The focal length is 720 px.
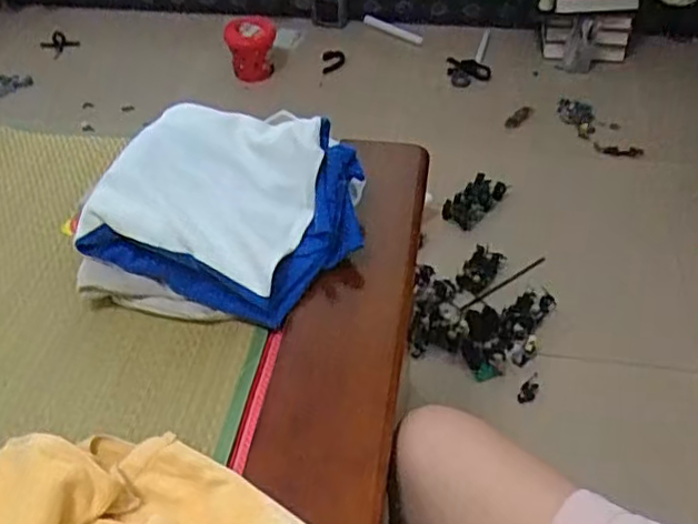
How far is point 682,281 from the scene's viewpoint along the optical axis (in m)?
1.498

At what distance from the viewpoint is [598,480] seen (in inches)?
45.55

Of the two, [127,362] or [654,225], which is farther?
[654,225]

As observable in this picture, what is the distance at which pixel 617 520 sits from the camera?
50.9 centimetres

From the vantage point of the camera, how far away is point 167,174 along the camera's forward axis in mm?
734

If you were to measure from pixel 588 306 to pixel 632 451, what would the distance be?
0.283m

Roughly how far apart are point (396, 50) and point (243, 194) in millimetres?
1306

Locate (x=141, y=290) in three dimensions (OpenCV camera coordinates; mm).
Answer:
(-214, 29, 739)

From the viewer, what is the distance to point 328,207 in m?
0.737

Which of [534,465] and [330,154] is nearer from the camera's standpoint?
[534,465]

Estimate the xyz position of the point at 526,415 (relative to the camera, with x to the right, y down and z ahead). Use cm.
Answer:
(29.4, 25.5, 118.6)

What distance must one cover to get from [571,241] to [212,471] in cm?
110.5

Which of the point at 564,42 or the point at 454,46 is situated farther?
the point at 454,46

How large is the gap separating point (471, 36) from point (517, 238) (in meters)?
0.906

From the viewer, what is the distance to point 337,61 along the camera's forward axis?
185.0 centimetres

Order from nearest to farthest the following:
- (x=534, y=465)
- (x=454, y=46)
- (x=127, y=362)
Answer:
(x=534, y=465) → (x=127, y=362) → (x=454, y=46)

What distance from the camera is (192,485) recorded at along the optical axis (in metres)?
0.593

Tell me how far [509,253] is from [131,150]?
34.62 inches

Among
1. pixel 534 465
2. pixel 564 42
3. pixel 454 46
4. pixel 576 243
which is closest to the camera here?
pixel 534 465

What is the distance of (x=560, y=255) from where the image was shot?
1453 millimetres

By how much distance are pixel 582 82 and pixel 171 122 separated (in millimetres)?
1418

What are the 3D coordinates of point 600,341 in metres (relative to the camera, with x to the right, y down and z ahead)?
(0.443, 0.140, 1.261)

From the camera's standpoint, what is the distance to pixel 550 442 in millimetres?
1180
